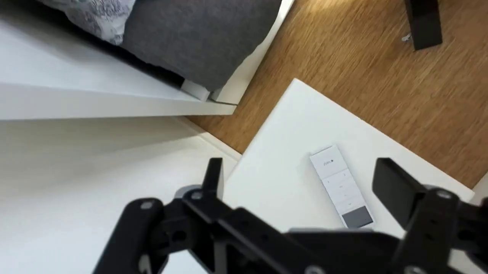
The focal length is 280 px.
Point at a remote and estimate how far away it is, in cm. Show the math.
Pixel: (340, 182)
Edge pixels: (328, 195), (355, 181)
Size in the image = √((355 − 328)² + (195 − 181)²) = 30 px
Actual size ≈ 4.2 cm
Distance = focal length × actual size / size in the image = 280 × 4.2 / 30 = 39.2 cm
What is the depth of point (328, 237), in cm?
9.3
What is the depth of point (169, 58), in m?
0.642
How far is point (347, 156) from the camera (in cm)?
40.7
